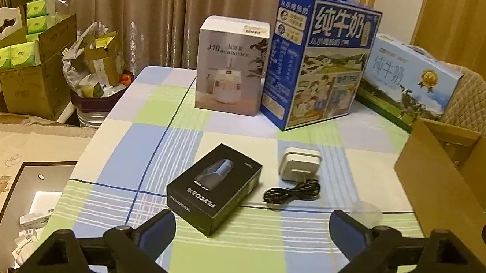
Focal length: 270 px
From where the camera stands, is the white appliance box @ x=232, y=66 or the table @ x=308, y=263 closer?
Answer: table
